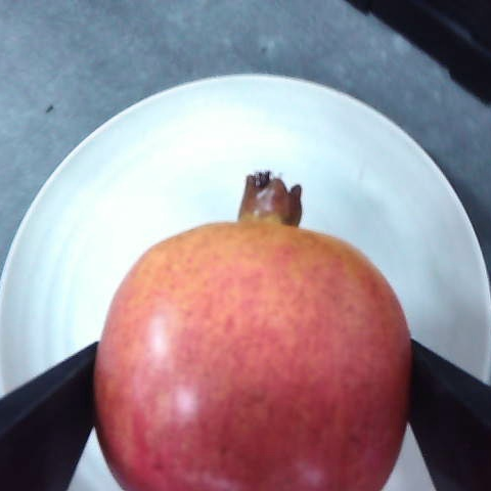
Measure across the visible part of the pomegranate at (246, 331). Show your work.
Real size ≈ 6.7 cm
Edge pixels: (103, 331), (407, 331)
Size in the image = 407 - 103 = 304 px
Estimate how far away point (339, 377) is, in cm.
8.7
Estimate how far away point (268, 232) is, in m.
0.10
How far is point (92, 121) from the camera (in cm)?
24.0
